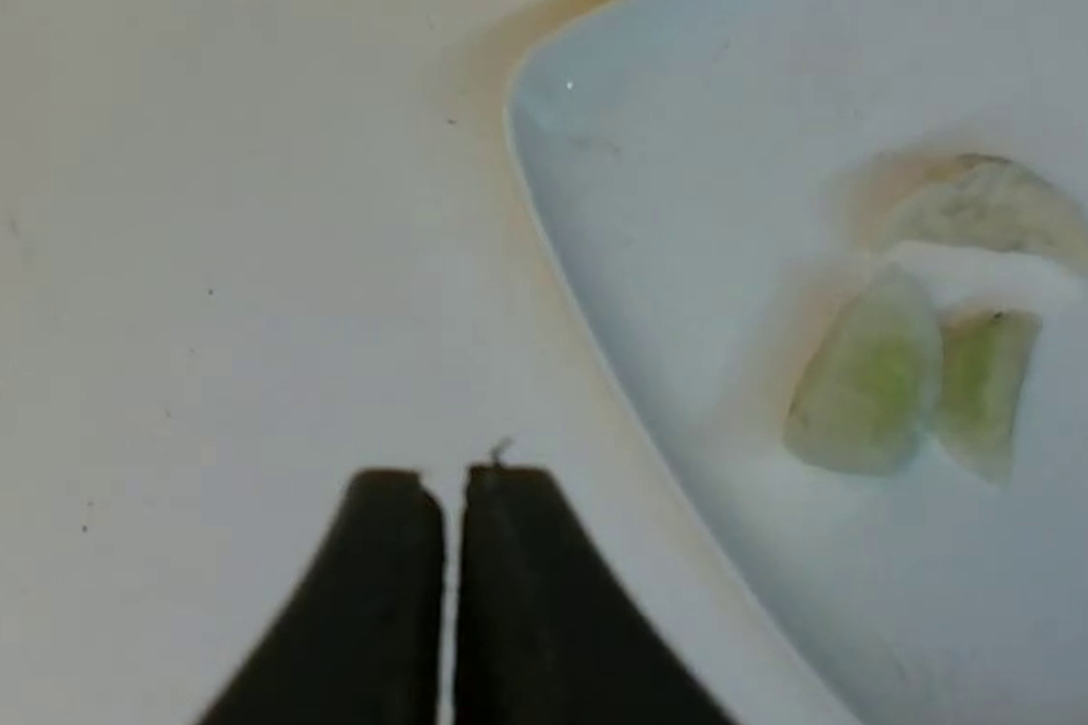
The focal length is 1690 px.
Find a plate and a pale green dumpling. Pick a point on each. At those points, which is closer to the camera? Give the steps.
Plate: pixel (1034, 6), depth ~ 50.2 cm
Pale green dumpling: pixel (867, 391), depth ~ 42.9 cm
Depths: 42.9 < 50.2
Answer: pale green dumpling
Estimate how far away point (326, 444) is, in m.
0.436
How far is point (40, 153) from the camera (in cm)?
47.4
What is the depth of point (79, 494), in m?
0.429
